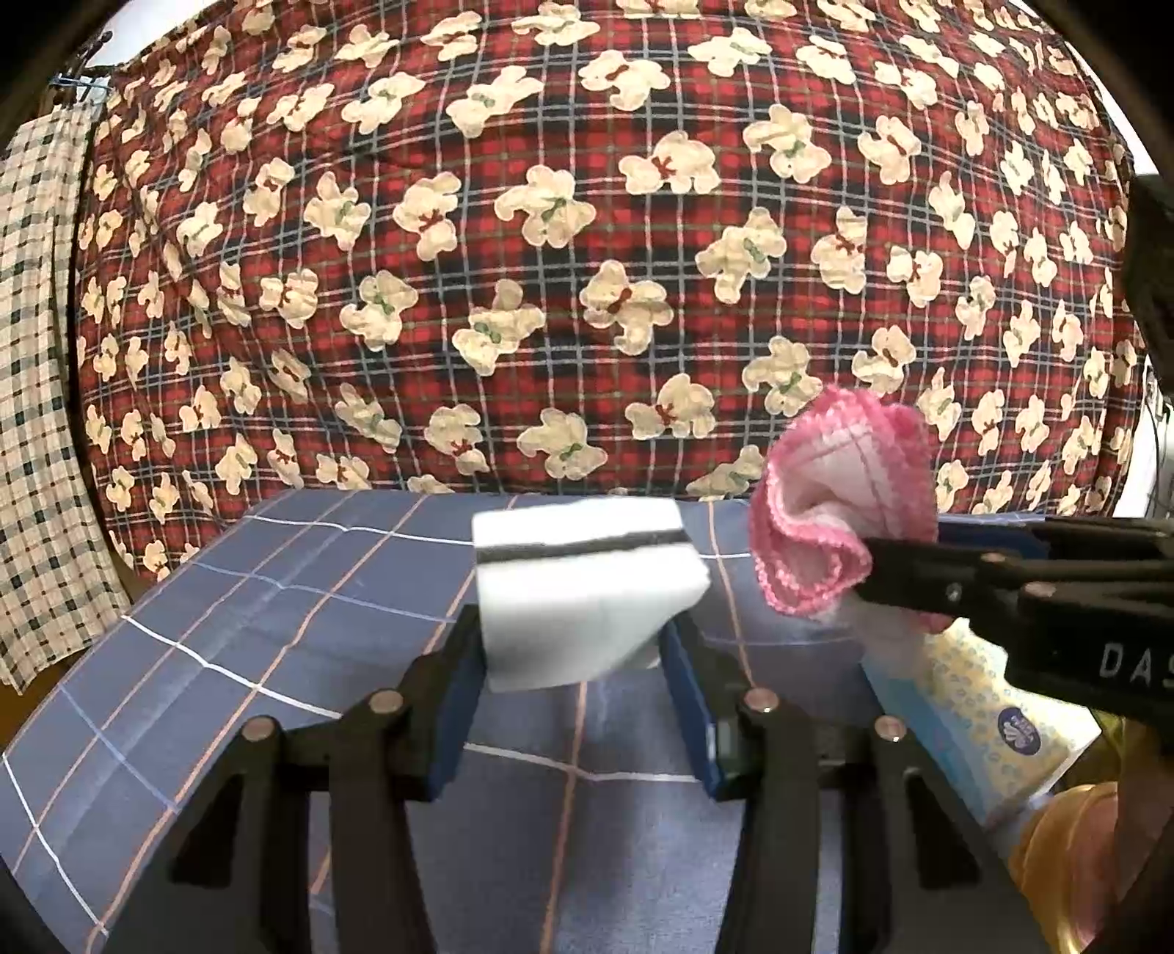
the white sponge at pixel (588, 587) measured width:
51mm
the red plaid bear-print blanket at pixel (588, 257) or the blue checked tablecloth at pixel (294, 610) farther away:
The red plaid bear-print blanket
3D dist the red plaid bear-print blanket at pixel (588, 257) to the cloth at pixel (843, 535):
286mm
